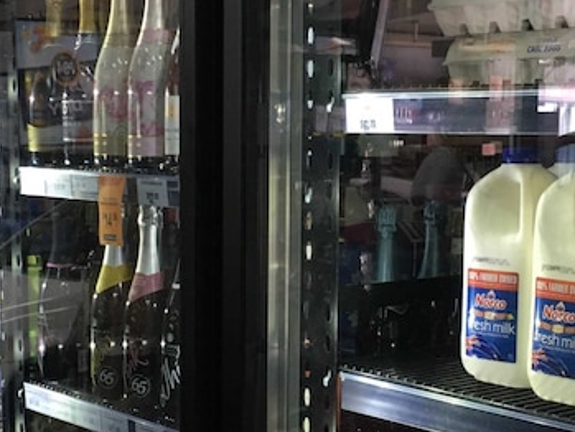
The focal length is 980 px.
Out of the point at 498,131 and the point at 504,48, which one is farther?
the point at 504,48

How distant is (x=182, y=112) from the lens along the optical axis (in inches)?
47.5

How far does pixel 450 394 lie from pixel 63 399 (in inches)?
28.0

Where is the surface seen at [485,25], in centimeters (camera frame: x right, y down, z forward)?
(28, -27, 137)

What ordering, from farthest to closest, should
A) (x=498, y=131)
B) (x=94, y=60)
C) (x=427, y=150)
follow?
(x=94, y=60)
(x=427, y=150)
(x=498, y=131)

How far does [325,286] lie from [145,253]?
680mm

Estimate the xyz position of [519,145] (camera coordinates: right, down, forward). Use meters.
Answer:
(0.31, -0.10, 1.32)

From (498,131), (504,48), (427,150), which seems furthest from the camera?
(427,150)

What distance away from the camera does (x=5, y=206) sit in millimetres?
1850

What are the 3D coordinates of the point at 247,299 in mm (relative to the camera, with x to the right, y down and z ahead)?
(-48, 101, 1208)

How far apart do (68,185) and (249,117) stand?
51 cm

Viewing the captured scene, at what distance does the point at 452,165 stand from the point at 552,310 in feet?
1.58

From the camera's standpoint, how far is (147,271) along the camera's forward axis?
1.88m

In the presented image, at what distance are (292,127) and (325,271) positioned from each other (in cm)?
19

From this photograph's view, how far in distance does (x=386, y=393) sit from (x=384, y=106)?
13.7 inches

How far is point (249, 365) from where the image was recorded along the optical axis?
122 cm

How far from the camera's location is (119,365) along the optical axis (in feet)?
6.29

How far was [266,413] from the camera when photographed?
1.24 m

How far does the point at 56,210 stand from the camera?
6.72 feet

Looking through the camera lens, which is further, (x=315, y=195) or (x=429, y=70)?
(x=429, y=70)

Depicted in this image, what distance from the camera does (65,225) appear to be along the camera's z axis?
2.06 metres

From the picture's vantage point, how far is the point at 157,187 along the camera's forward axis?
138 cm

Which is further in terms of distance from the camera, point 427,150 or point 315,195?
point 427,150
